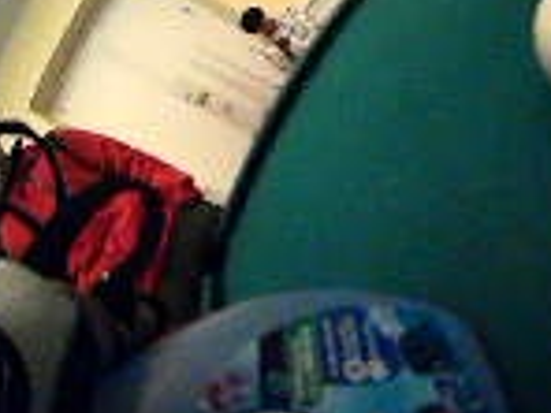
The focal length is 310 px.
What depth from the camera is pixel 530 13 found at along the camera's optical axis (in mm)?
126

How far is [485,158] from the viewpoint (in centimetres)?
13.3

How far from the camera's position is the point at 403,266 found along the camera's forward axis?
16.5 centimetres

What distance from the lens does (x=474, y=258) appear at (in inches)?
4.76

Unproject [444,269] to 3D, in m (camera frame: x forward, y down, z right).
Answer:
(0.136, 0.034, 0.083)

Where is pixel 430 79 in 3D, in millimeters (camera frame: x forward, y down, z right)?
(206, -103, 116)

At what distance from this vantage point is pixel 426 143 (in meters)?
0.184

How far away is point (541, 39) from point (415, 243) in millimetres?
129

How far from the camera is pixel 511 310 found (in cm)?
9.4

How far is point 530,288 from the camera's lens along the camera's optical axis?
3.50 inches

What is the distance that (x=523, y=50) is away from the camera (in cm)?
12.6

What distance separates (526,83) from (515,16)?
75mm

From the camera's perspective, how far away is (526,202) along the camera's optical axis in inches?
4.01

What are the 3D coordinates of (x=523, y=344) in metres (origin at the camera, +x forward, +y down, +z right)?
(0.085, 0.060, 0.091)
